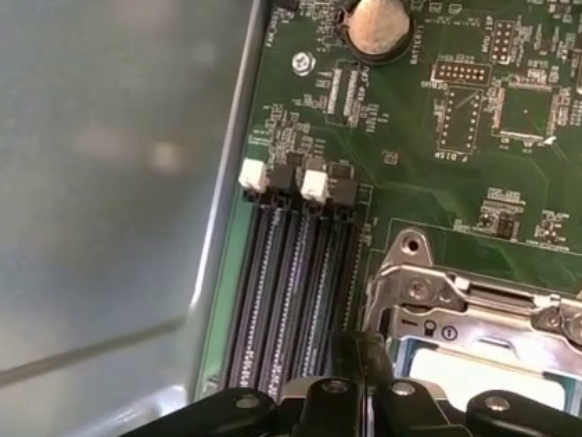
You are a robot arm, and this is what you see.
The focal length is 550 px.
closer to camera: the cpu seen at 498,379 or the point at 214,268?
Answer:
The cpu seen at 498,379
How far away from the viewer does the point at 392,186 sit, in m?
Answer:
About 0.169 meters
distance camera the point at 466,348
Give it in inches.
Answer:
About 6.1 inches
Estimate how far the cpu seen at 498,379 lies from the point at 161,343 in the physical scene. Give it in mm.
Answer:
About 98 millimeters
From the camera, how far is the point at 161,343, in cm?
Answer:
About 17.0 centimeters
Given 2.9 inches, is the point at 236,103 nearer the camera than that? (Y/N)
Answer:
N
